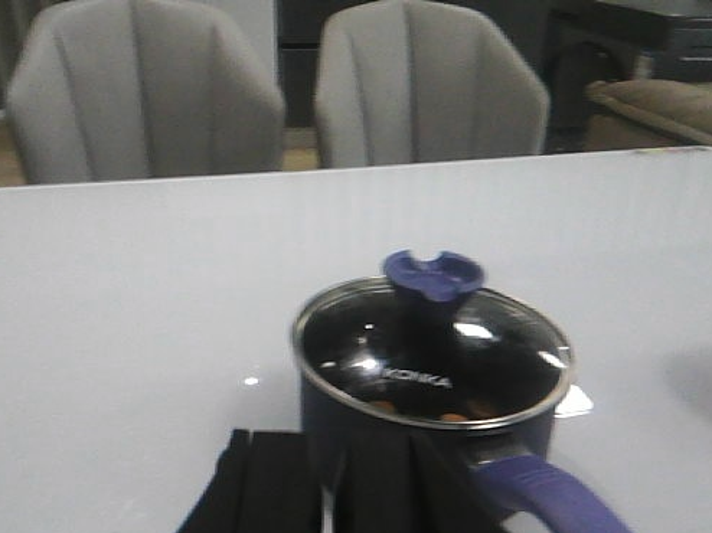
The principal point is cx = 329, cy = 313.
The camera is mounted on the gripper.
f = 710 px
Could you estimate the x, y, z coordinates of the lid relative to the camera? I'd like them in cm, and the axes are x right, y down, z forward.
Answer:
(7.5, 2.5, 39.5)
